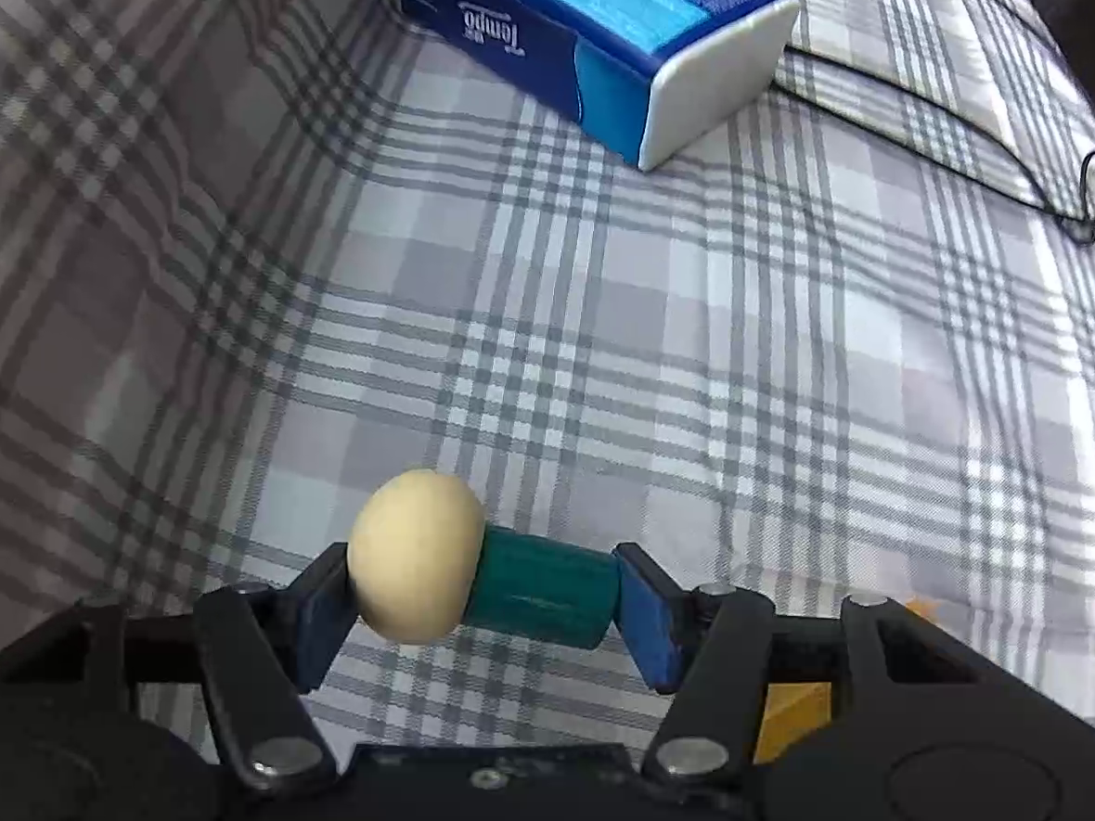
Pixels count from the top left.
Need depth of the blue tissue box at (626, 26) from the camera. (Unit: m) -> 0.217 m
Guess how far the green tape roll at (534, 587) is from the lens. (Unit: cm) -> 13.2 cm
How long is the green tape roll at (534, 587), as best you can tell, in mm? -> 28 mm
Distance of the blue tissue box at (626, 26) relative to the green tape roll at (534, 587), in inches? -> 7.5 in
